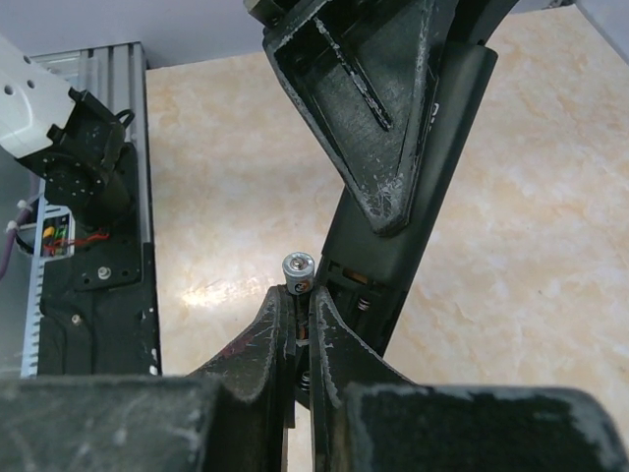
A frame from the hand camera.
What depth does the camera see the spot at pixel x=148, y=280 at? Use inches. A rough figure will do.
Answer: about 18 inches
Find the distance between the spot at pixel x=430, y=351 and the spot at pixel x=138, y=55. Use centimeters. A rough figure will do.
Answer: about 58 centimeters
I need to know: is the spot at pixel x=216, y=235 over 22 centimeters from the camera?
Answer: yes
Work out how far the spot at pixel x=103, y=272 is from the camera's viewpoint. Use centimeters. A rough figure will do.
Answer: about 45 centimeters
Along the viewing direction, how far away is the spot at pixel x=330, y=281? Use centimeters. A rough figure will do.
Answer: about 16 centimeters
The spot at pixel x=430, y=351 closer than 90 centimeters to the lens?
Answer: yes
